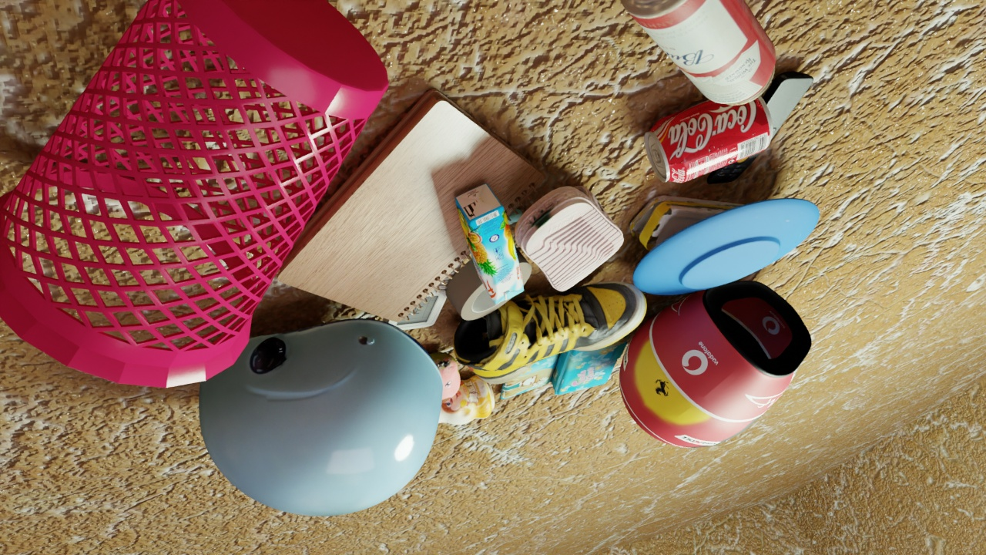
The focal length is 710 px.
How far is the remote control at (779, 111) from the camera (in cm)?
72.7
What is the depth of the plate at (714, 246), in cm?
84.0
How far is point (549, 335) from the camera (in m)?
0.808
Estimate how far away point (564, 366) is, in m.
1.013
